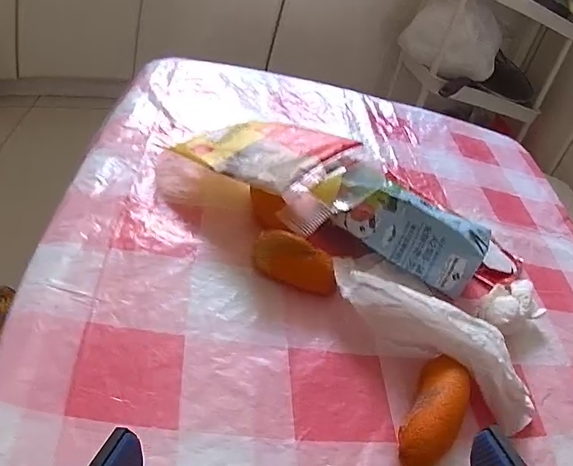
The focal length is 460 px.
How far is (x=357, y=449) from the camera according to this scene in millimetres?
203

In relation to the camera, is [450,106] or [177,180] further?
[450,106]

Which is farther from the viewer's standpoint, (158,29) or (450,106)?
(450,106)

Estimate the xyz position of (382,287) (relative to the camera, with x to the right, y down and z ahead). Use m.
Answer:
(0.055, 0.030, 0.258)

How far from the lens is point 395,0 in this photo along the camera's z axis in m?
1.079

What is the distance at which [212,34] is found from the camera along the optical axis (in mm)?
1153

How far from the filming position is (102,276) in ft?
0.817

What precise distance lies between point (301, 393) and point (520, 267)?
24.6cm

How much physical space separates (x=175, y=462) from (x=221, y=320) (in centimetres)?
8.7

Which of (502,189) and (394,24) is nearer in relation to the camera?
(502,189)

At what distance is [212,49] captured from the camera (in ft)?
3.884

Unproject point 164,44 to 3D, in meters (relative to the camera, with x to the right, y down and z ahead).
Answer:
(-0.331, -0.523, 1.161)

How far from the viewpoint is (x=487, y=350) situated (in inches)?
9.06

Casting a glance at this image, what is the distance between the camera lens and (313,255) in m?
0.272

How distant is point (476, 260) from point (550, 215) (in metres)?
0.243

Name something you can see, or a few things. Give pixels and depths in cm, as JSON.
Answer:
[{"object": "blue milk carton", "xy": [420, 249], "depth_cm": 30.1}, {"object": "crumpled tissue", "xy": [514, 309], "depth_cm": 28.8}, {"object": "long white paper wrapper", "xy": [435, 339], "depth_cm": 24.0}, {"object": "yellow-red snack bag", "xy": [271, 159], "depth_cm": 31.4}, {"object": "red-and-white checked cloth", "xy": [173, 369], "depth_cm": 21.5}]

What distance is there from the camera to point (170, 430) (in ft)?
0.620

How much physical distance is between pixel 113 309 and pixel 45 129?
3.555 ft
